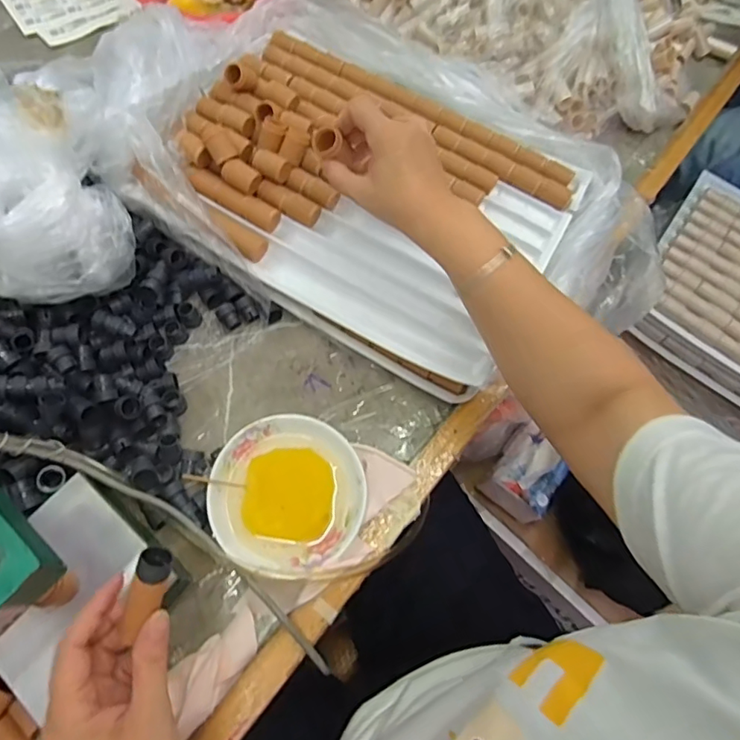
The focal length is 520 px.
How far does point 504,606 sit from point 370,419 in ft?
0.78

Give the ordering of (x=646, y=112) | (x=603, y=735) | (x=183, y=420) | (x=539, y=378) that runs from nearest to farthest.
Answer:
(x=603, y=735) < (x=539, y=378) < (x=183, y=420) < (x=646, y=112)

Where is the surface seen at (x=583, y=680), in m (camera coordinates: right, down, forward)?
(0.098, 0.143, 0.258)

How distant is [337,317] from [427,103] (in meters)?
0.30

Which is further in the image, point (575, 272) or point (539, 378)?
point (575, 272)

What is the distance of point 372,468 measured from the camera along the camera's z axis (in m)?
0.49

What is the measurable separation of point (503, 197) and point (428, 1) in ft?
1.15

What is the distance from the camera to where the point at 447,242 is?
405 mm

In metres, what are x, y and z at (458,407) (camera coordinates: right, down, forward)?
(0.084, 0.034, 0.508)

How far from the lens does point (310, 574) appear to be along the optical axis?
1.390 ft

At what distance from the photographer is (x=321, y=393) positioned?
1.710ft

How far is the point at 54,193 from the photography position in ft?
1.24

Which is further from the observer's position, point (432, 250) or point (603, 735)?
point (432, 250)

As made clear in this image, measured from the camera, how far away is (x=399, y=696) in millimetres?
426

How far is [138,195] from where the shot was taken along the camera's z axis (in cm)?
49.8

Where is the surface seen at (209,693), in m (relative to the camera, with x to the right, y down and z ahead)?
(-0.118, 0.235, 0.389)

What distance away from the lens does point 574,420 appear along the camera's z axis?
1.340 feet

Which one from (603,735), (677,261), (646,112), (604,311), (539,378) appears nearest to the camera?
(603,735)

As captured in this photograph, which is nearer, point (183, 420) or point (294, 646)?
point (294, 646)

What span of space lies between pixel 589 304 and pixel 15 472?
54.2 centimetres

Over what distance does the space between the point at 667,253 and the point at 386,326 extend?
0.53 metres

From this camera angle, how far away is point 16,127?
1.231 ft

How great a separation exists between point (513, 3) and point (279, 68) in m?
0.32
